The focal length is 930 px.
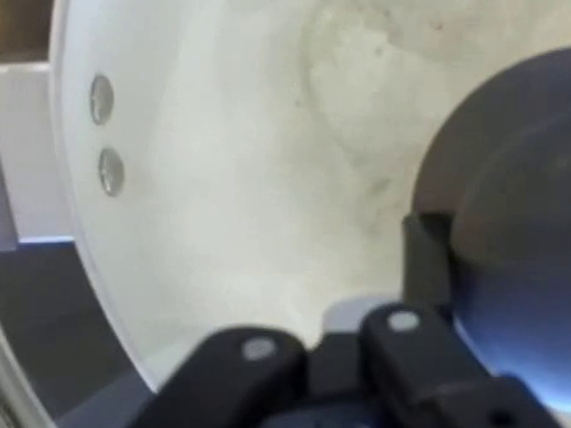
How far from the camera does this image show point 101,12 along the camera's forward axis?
0.21 meters

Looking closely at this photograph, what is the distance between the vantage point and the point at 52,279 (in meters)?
0.23

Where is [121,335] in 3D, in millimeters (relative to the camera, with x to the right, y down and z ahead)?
(-37, 28, 225)

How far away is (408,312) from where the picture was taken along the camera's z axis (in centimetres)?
12.7

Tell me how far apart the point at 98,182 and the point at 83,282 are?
2.5cm

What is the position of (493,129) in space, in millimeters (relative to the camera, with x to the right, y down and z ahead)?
(36, -15, 157)

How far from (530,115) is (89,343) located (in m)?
0.12

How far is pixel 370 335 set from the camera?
0.12 metres

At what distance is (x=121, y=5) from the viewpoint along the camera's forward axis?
20.8 cm

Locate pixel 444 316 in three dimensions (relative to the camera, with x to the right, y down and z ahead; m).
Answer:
(0.022, 0.014, 0.130)

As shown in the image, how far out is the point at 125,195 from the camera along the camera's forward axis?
22.3cm

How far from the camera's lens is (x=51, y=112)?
21.0 cm

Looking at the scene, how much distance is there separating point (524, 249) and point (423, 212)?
0.98 inches

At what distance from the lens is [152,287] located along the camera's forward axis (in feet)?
0.75

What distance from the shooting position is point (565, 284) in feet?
0.48
